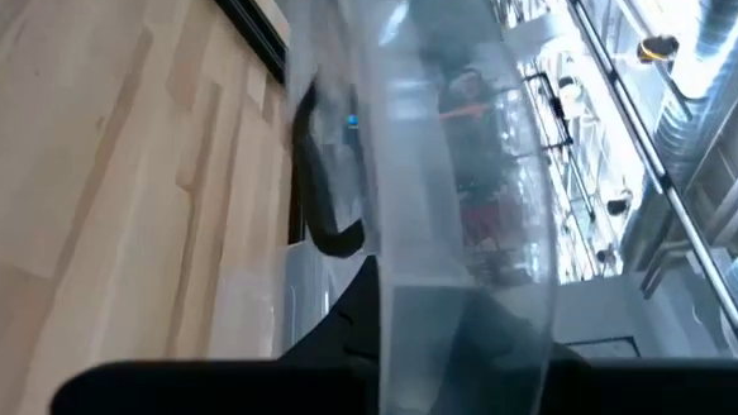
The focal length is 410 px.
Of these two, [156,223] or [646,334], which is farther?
[646,334]

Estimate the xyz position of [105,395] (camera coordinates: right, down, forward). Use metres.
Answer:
(-0.022, 0.016, 0.033)

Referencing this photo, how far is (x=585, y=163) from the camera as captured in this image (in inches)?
121.62

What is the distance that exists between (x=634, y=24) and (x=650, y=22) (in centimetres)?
9.7

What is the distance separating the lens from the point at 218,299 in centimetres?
47.6

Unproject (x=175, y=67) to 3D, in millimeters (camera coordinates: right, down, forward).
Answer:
(-234, -169, 487)

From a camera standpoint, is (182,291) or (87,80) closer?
(87,80)

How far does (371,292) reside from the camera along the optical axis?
8.0 centimetres

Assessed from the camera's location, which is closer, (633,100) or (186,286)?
(186,286)

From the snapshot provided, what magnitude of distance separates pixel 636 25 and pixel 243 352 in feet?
10.06

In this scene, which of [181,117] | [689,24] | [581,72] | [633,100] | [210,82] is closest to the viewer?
[181,117]

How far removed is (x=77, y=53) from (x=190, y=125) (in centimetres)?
14.4

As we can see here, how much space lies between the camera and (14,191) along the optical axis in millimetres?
290

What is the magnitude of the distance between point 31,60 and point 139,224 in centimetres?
16.1

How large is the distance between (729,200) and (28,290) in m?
2.61

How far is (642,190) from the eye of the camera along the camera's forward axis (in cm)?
257.0

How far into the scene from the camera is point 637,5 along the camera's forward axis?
101.90 inches

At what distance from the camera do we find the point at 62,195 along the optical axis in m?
0.32

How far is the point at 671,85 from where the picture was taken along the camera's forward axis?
2373 millimetres

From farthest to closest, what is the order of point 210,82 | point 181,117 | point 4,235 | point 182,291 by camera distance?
point 210,82, point 181,117, point 182,291, point 4,235

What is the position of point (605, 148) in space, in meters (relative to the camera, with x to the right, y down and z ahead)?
(1.637, -0.407, 2.877)

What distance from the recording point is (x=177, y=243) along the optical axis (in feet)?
1.42

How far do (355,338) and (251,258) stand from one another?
0.52m
